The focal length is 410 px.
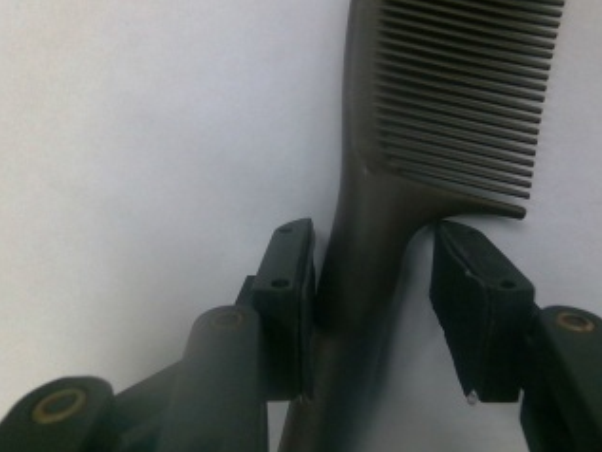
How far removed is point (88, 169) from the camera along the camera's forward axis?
0.126 metres

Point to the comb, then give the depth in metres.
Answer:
(430,141), 0.099 metres

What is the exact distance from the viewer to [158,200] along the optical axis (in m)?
0.121

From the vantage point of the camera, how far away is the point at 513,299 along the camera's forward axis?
0.064 m

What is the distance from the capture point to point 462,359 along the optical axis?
0.075 metres

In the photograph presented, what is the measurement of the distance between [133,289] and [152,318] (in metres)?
0.010

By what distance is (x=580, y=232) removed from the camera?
3.86 inches

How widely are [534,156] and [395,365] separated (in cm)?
6.5

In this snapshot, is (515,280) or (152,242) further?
(152,242)

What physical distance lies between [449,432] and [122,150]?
12.0cm

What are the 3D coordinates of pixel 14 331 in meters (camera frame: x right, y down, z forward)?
(-0.088, 0.033, 0.135)

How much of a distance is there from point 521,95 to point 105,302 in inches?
5.05

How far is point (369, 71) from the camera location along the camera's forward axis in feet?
0.327

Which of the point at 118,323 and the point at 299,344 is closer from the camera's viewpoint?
the point at 299,344

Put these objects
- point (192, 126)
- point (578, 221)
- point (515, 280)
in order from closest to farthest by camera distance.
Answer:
point (515, 280) < point (578, 221) < point (192, 126)

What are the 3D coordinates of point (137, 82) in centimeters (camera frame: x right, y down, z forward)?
(-4.6, -4.1, 12.1)

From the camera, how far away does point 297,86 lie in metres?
0.111

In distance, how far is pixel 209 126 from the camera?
117mm
